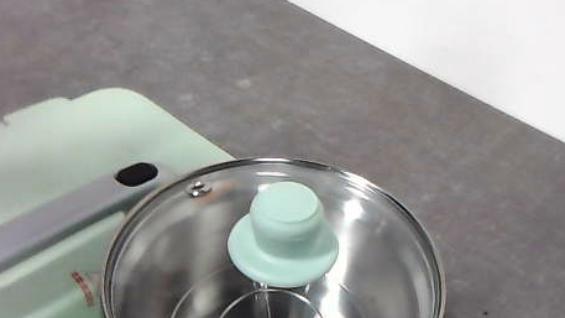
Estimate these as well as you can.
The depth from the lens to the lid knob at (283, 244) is 23.4cm.
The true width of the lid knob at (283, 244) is 4.4cm.
